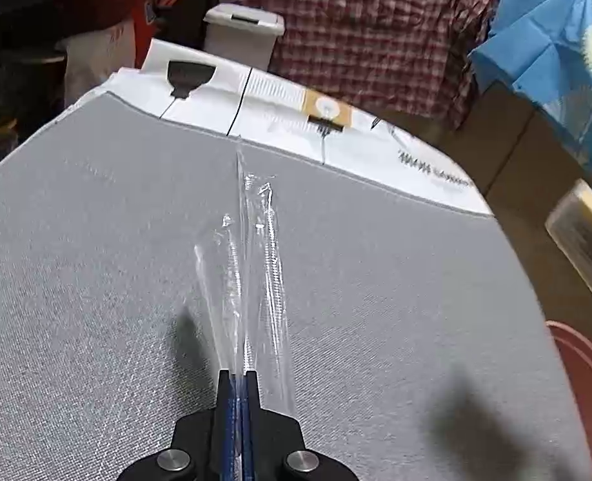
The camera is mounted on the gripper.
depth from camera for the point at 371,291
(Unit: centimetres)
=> ~26.2 cm
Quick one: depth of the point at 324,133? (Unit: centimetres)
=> ~42.7 cm
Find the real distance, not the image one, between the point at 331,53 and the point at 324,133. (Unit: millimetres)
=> ~801 mm
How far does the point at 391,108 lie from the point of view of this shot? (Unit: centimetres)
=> ~118.3 cm
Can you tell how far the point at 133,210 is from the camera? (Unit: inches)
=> ~9.5 in
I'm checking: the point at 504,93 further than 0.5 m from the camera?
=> yep
